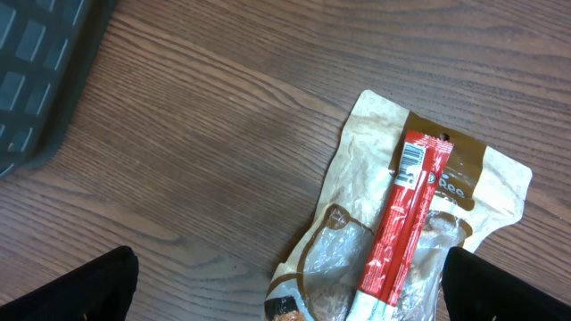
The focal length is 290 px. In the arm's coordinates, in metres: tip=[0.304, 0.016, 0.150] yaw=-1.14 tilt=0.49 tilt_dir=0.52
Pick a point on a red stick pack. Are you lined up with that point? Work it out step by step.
Red stick pack: pixel (426, 151)
Where the gripper would land: (293, 206)
Offset right in the picture: about 0.099 m
Offset up in the picture: about 0.047 m
Picture right, in the arm's axes = (cos(yaw), sin(yaw)) = (cos(-1.14), sin(-1.14)) = (0.418, -0.909)
Picture up, in the arm's axes = (-sin(yaw), cos(yaw)) = (0.909, 0.418)
Move = offset right * picture right + offset up * picture up = 0.099 * (0.418, -0.909) + 0.047 * (0.909, 0.418) = (0.084, -0.070) m
New position = tip + move = (0.304, 0.016) + (0.084, -0.070) = (0.388, -0.054) m
Length of the move = sqrt(0.084^2 + (-0.070)^2) = 0.109 m
Lined up (within 0.02 m)? 0.109 >= 0.02, so no
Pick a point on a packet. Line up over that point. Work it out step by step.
Packet: pixel (476, 205)
Where the gripper would land: (293, 206)
Offset right in the picture: about 0.144 m
Offset up in the picture: about 0.007 m
Picture right, in the arm's axes = (cos(yaw), sin(yaw)) = (cos(-1.14), sin(-1.14)) = (0.418, -0.909)
Picture up, in the arm's axes = (-sin(yaw), cos(yaw)) = (0.909, 0.418)
Move = offset right * picture right + offset up * picture up = 0.144 * (0.418, -0.909) + 0.007 * (0.909, 0.418) = (0.067, -0.128) m
New position = tip + move = (0.304, 0.016) + (0.067, -0.128) = (0.371, -0.112) m
Length of the move = sqrt(0.067^2 + (-0.128)^2) = 0.144 m
Lined up before moving (within 0.02 m)? 0.144 >= 0.02, so no
